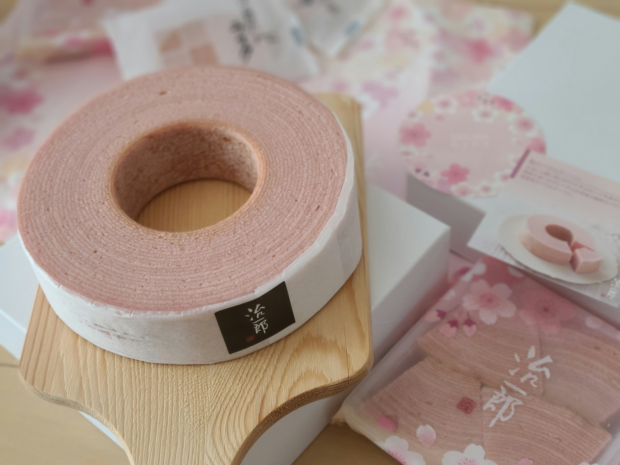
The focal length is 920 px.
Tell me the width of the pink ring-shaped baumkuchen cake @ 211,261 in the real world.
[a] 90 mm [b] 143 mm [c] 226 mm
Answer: [b]
